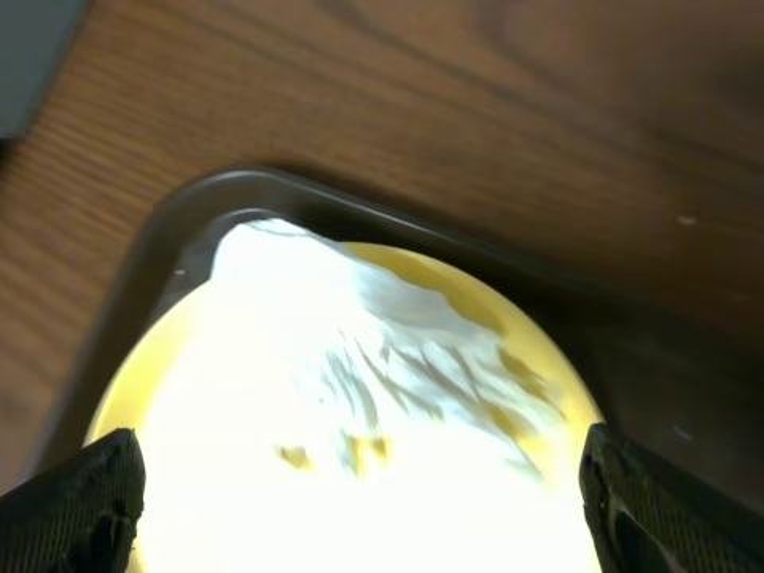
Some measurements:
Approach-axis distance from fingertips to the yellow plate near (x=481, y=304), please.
9.0 cm
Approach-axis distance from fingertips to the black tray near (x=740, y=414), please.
7.3 cm
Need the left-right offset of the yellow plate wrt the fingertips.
right by 4.5 cm
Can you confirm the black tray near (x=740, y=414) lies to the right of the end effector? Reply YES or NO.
YES
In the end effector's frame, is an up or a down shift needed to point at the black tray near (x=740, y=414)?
down
